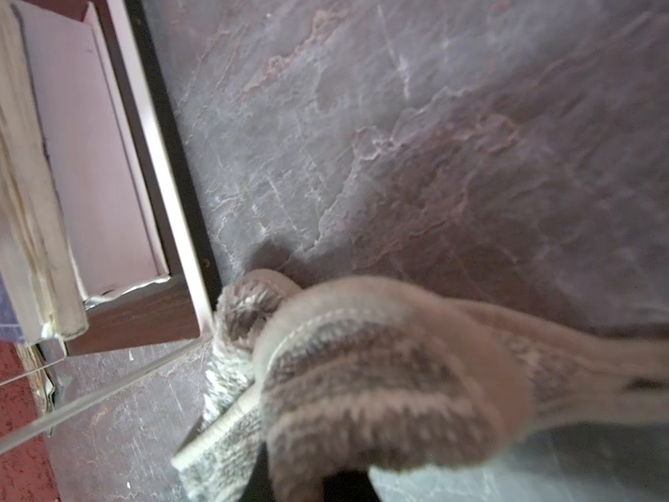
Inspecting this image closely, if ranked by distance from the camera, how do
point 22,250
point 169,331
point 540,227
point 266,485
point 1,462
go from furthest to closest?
point 1,462
point 169,331
point 22,250
point 540,227
point 266,485

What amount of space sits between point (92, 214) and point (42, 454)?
0.732 meters

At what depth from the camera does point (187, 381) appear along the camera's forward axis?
185mm

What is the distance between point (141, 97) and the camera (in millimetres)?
136

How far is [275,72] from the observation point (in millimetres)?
112

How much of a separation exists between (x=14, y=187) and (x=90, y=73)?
78mm

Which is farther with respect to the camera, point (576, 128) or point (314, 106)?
point (314, 106)

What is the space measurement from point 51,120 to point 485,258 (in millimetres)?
191

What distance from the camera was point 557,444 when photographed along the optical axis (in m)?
0.088

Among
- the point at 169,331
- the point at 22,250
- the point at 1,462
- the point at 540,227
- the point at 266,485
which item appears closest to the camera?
the point at 266,485

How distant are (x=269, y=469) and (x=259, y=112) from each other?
11.7 centimetres

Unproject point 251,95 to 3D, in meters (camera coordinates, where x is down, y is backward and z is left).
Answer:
(-0.063, -0.119, 0.036)

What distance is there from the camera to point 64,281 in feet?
0.366

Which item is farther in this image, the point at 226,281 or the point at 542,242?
the point at 226,281

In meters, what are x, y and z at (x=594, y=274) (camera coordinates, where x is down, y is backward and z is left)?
(0.005, -0.078, -0.064)

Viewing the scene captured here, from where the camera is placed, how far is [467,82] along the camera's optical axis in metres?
0.083

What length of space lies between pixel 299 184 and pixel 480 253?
68 millimetres

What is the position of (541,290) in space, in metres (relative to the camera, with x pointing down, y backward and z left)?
(0.010, -0.084, -0.055)

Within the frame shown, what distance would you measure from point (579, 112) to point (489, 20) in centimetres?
3.1

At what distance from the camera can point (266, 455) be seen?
68 millimetres

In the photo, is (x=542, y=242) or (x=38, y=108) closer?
(x=542, y=242)

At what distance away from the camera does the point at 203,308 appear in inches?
5.51

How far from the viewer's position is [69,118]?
0.128 m
